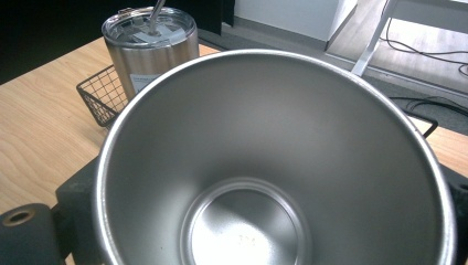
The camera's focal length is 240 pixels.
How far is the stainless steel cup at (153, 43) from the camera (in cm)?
22.1
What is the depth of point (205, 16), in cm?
158.5
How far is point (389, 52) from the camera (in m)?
1.726
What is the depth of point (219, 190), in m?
0.118
